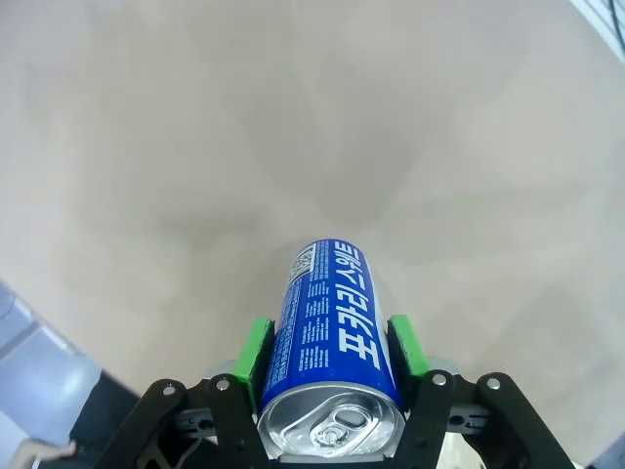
(1) In this picture, how far from the camera is point (489, 86)? Use centimetres. Just the number.
Solution: 22.7
(2) Tell me which of point (551, 362) and point (179, 99) sits nearer to the lens.
Solution: point (179, 99)
(3) point (239, 422) vs point (158, 162), which is further away
Solution: point (158, 162)
(4) Depth order question: does point (22, 322) come after point (611, 284) going away from the camera?
Solution: yep
